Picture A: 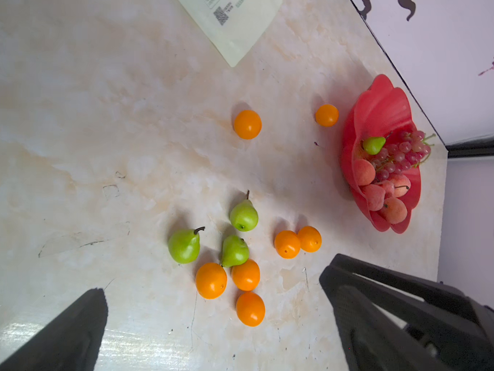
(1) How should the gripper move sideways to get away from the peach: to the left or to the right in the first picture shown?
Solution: left
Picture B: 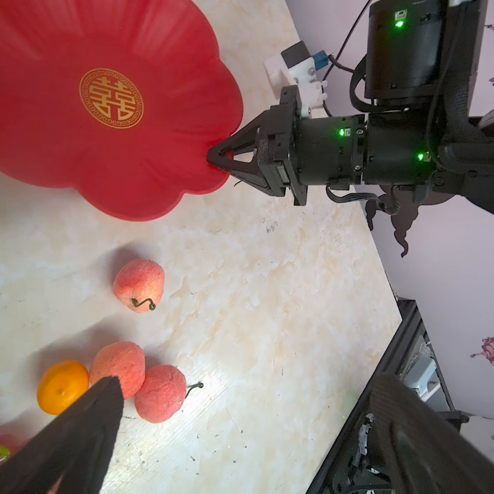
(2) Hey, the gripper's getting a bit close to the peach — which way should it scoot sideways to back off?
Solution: right
